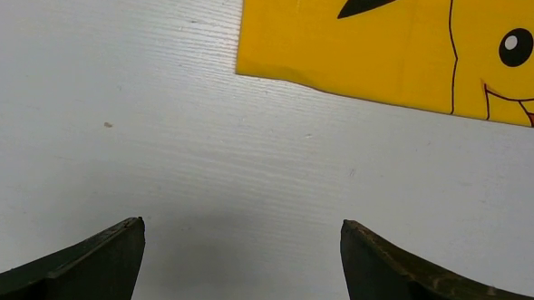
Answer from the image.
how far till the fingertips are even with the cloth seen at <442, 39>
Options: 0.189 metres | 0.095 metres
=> 0.189 metres
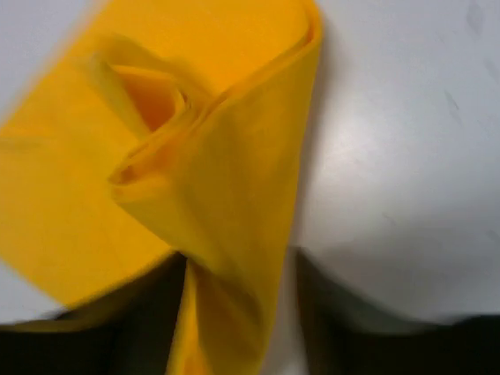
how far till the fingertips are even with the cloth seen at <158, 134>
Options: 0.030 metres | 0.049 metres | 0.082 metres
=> 0.082 metres
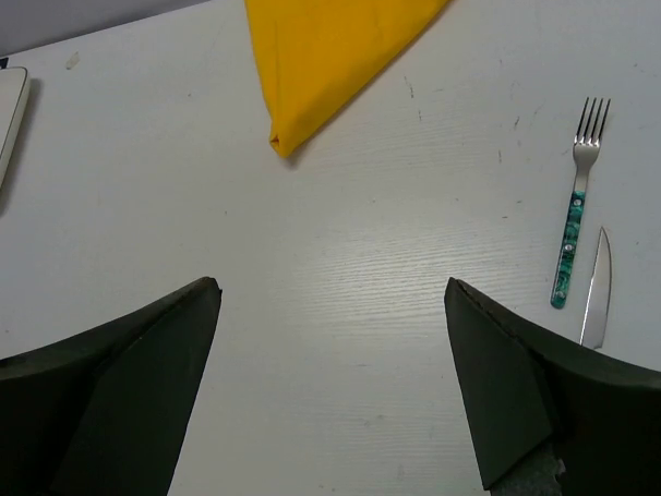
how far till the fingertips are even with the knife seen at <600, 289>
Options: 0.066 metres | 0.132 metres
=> 0.132 metres
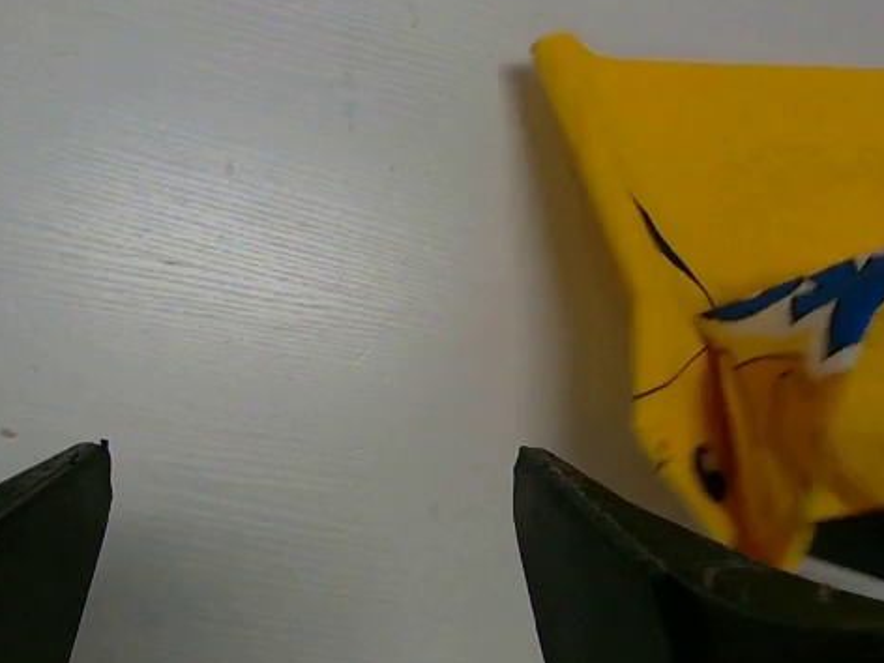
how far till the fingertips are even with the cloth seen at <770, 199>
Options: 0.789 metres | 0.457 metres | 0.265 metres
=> 0.265 metres
